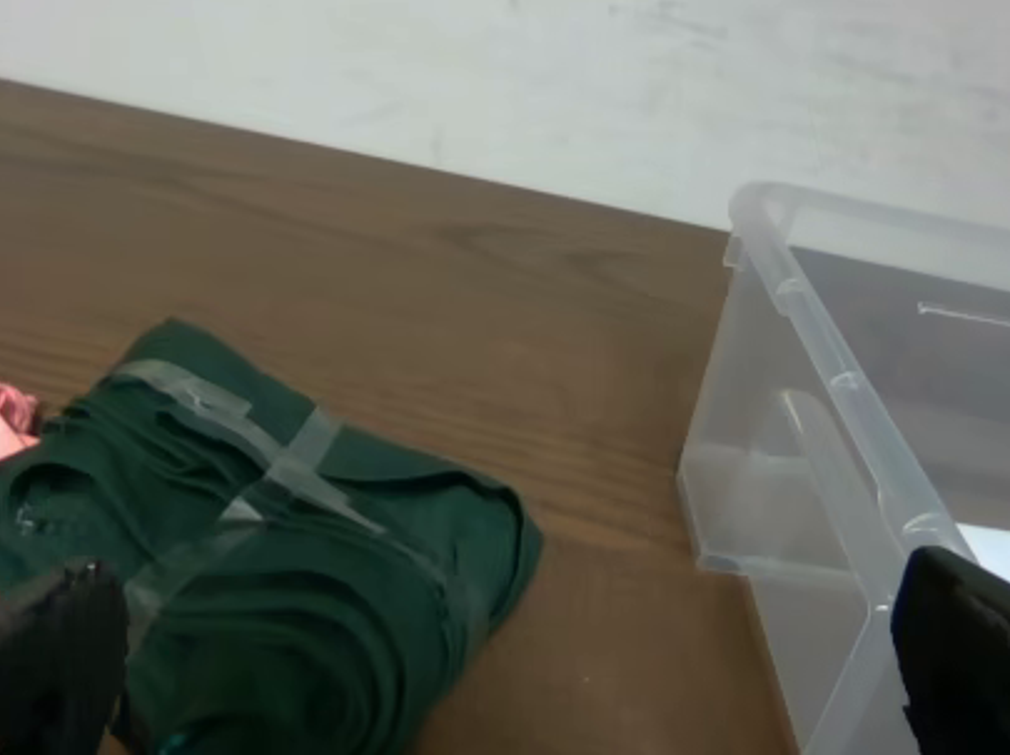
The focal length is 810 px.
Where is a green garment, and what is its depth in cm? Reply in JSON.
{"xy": [325, 579], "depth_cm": 21.6}
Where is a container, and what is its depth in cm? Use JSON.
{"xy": [996, 394], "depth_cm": 36.6}
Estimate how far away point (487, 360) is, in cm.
42.2
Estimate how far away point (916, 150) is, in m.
0.564
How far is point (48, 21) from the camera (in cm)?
58.1
